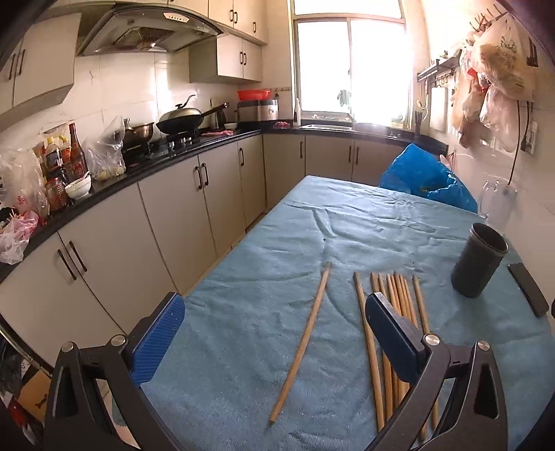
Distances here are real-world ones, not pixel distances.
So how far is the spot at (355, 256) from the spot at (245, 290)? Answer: 18.7 centimetres
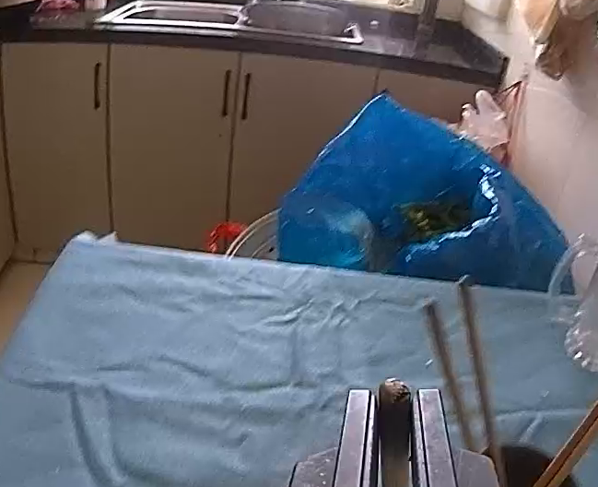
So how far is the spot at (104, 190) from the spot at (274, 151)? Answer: 53.9 centimetres
